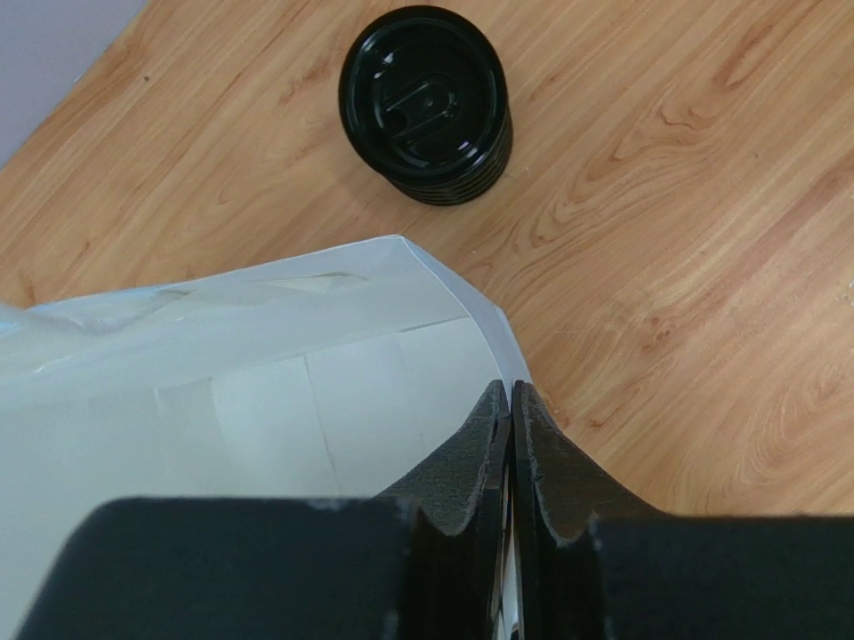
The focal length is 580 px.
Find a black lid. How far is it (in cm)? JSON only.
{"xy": [424, 108], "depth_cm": 31.7}
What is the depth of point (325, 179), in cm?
40.6
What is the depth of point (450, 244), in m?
0.395
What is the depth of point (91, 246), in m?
0.430
